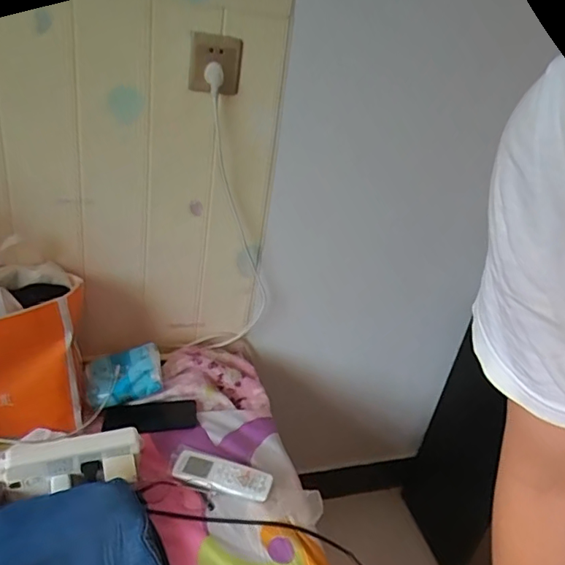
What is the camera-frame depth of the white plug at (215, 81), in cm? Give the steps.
Edge pixels: (209, 63), (218, 93)
True size across the line of sight ≈ 5.3 cm
Size in the image = √((218 - 209)² + (93 - 63)²) = 31 px
Focal length ≈ 520 px
Depth = focal length · true size / size in the image = 520 · 5.3 / 31 = 88.9 cm
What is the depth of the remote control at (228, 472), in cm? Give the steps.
Edge pixels: (174, 462), (271, 490)
True size across the line of sight ≈ 16.2 cm
Size in the image = √((271 - 174)² + (490 - 462)²) = 101 px
Depth = focal length · true size / size in the image = 520 · 16.2 / 101 = 83.4 cm
